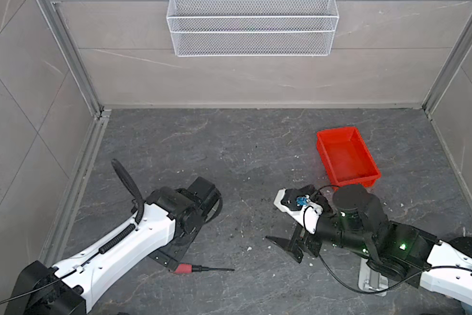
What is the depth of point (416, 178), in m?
1.06
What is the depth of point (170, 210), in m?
0.57
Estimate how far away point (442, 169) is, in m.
1.07
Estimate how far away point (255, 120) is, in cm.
120.0
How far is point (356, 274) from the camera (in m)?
0.86
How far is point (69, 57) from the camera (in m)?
1.06
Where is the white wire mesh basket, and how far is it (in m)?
(295, 25), 0.913 m
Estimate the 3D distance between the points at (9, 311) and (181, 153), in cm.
70.4
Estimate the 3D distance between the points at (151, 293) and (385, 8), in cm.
98.0
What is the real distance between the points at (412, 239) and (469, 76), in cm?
77.3
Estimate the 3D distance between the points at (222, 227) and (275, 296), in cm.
22.2
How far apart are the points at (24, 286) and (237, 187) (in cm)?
65.5
